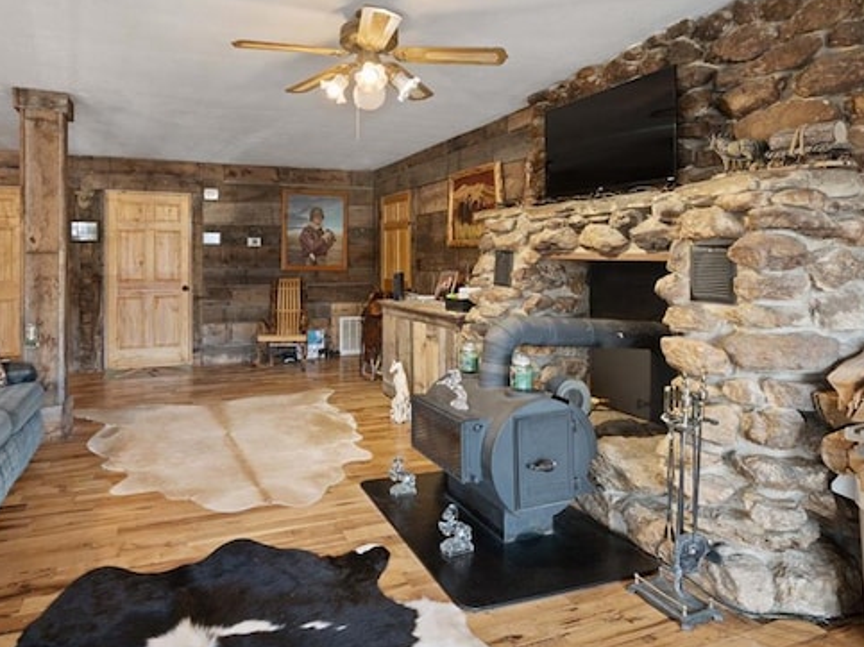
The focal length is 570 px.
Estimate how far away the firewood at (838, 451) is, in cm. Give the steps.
Endpoints: (837, 430), (837, 473)
Physical size ≈ 14.4 cm
Size in pixels = 473 - 430 = 43 px
Distance from the camera = focal length * physical size / size in pixels = 570 * 14.4 / 43 = 190.9 cm
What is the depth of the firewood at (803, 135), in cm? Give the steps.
Endpoints: (767, 145), (848, 132)
Physical size ≈ 31.8 cm
Size in pixels = sqrt((848 - 767)^2 + (145 - 132)^2) = 82 px
Distance from the camera = focal length * physical size / size in pixels = 570 * 31.8 / 82 = 221.0 cm
